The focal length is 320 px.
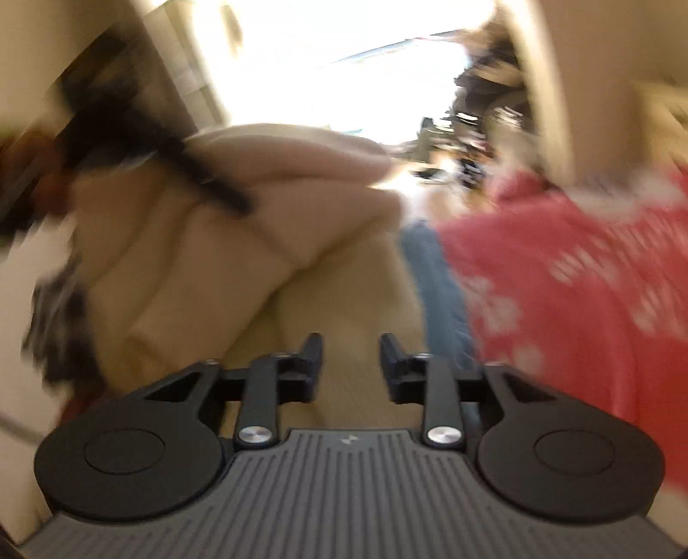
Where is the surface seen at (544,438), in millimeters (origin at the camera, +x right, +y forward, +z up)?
(39, 51, -33)

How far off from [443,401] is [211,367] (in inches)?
2.58

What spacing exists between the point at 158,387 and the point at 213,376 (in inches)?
0.65

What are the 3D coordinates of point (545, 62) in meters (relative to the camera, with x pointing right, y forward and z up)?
(0.763, 0.887, 0.851)

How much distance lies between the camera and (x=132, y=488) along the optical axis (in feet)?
0.120

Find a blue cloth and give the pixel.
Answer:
(434,275)

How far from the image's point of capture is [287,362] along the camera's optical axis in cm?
9.8

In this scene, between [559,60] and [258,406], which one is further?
[559,60]

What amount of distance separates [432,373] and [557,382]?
4.41 inches

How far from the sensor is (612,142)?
0.925 m

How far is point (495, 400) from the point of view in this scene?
0.071m

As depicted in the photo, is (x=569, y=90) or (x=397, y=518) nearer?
(x=397, y=518)

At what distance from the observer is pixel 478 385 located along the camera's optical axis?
0.272 feet

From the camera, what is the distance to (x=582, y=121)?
3.113ft

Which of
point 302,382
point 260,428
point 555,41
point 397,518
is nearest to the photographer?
point 397,518

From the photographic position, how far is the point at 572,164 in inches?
41.95

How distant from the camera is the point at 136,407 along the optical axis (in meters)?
0.058

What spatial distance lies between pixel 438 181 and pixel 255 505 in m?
2.099
